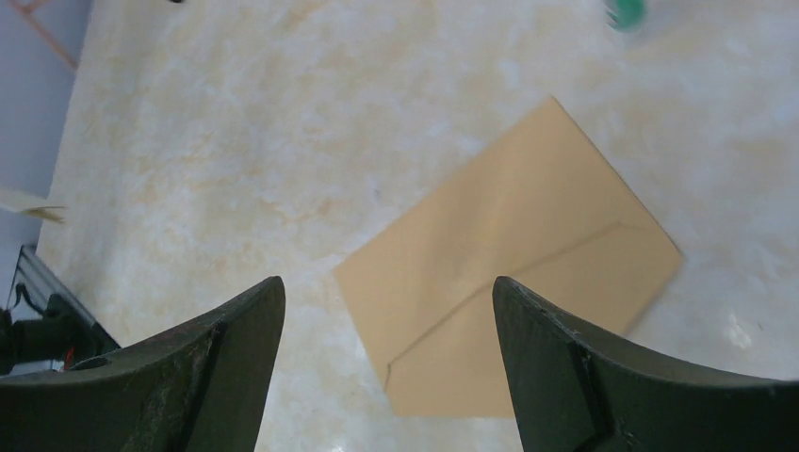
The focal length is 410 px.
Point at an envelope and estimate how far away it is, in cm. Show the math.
Pixel: (536, 217)
Edges: (380, 378), (625, 184)
Size in pixels = √((625 - 380)² + (378 - 184)²) = 313 px
True size ≈ 22.1 cm
Depth = focal length · true size / size in pixels = 410 · 22.1 / 313 = 28.9 cm
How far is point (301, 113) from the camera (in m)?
0.395
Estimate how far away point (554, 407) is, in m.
0.093
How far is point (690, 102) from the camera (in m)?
0.225
